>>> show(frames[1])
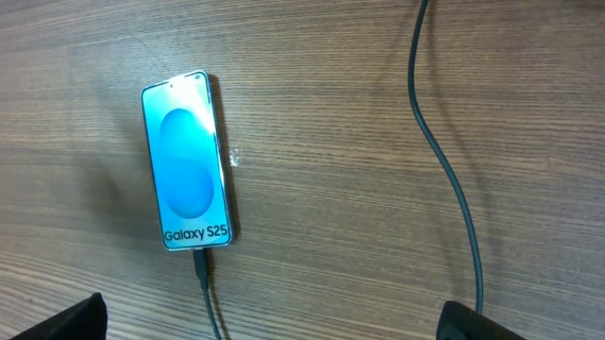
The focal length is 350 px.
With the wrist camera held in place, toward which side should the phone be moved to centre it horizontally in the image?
right
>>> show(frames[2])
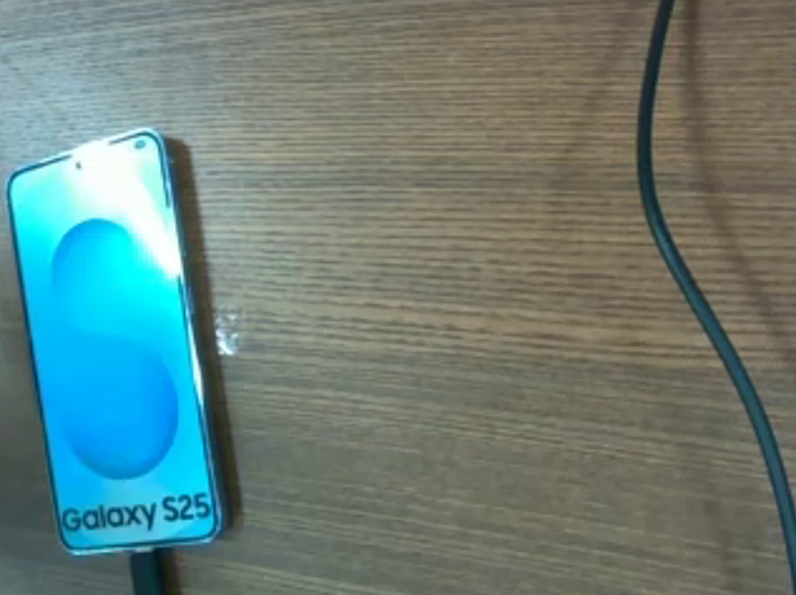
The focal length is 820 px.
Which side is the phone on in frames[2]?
left
